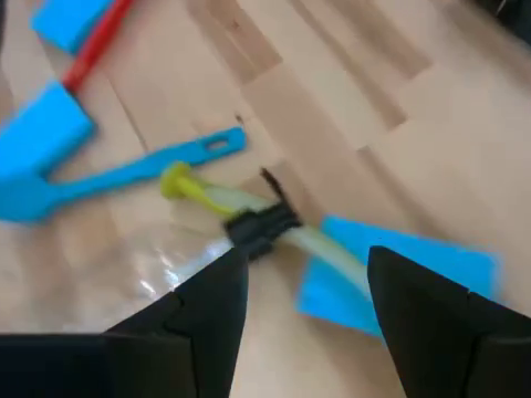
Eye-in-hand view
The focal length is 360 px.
Operator: For the yellow-green brush @ (220, 201), what's the left/right correction for the gripper?
1: 51 mm right
2: 51 mm left
Robot: 2
Operator: If I'm looking through this camera, how far away is the yellow-green brush @ (220, 201)?
1: 170 mm
2: 252 mm
Robot: 2
